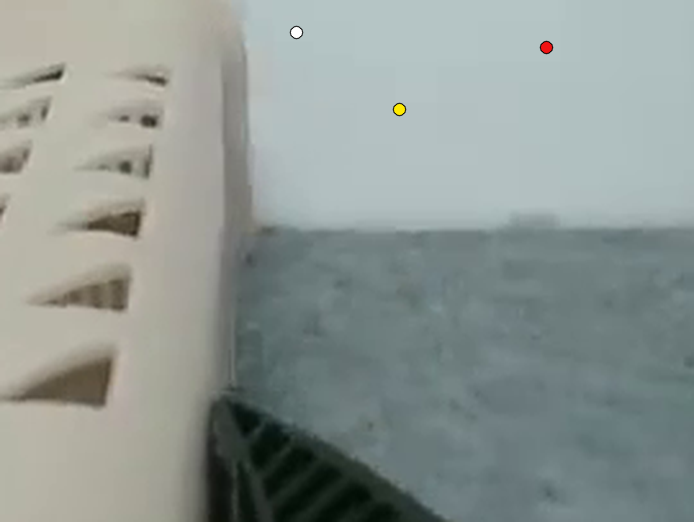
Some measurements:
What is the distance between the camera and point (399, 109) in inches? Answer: 12 in
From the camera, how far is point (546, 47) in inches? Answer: 12 in
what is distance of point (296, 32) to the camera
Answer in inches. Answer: 11 in
